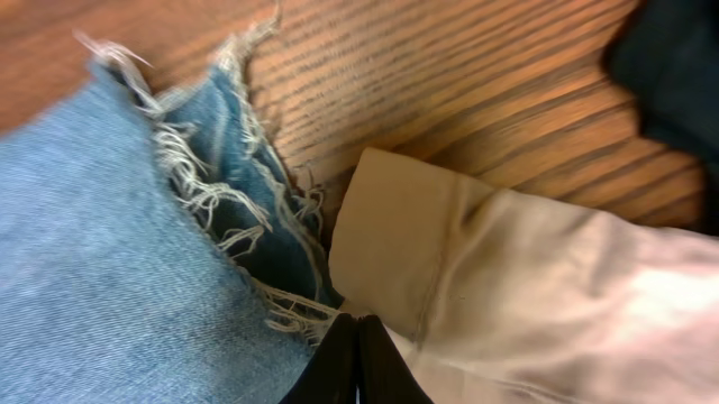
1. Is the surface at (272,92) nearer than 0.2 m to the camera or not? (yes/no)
Yes
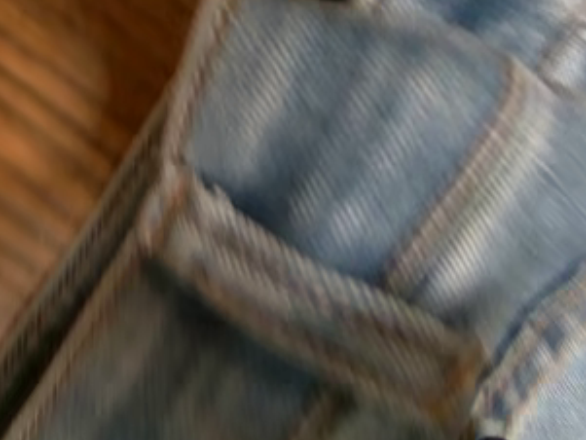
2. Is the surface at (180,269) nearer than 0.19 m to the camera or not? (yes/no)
Yes
